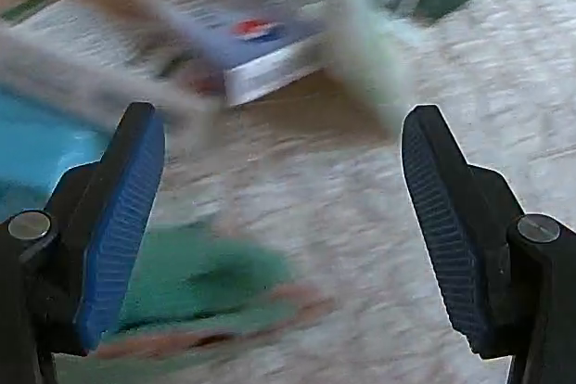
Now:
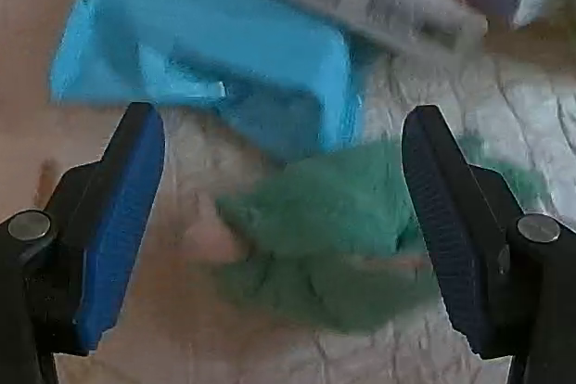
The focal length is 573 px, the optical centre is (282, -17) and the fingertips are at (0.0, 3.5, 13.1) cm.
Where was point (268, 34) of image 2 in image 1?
[15, 137]
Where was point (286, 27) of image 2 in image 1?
[31, 128]
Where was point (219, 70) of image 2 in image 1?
out of view
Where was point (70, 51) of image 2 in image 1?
out of view
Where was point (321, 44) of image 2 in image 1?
[62, 140]
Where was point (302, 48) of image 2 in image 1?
[44, 147]
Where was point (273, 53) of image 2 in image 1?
[17, 154]
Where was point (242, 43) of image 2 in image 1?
out of view
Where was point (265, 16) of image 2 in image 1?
[14, 119]
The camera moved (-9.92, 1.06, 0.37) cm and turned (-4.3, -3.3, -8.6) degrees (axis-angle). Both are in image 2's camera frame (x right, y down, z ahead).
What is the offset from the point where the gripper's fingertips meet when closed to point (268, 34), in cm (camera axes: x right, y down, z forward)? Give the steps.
In image 1: (15, 137)
Lens distortion: too large to triangulate
Estimated depth ≈ 21.4 cm
Right of the camera = (x − centre x) × depth / focal length = (268 − 282) × 21.4 / 573 = -0.5 cm
Down from the camera = (y − centre y) × depth / focal length = (34 − (-17)) × 21.4 / 573 = 1.9 cm
From the fingertips = (right, down, depth) − fingertips = (-0.5, 1.9, 21.4) − (0.0, 3.5, 13.1) = (-0.5, -1.6, 8.3) cm
Between the fingers? no
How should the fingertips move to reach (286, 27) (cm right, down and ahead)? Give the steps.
In image 1: (31, 128)
Lens distortion: too large to triangulate
Estimated depth ≈ 21.8 cm
Right of the camera = (x − centre x) × depth / focal length = (286 − 282) × 21.8 / 573 = 0.2 cm
Down from the camera = (y − centre y) × depth / focal length = (27 − (-17)) × 21.8 / 573 = 1.7 cm
From the fingertips = (right, down, depth) − fingertips = (0.2, 1.7, 21.8) − (0.0, 3.5, 13.1) = (0.2, -1.8, 8.7) cm
Between the fingers? no
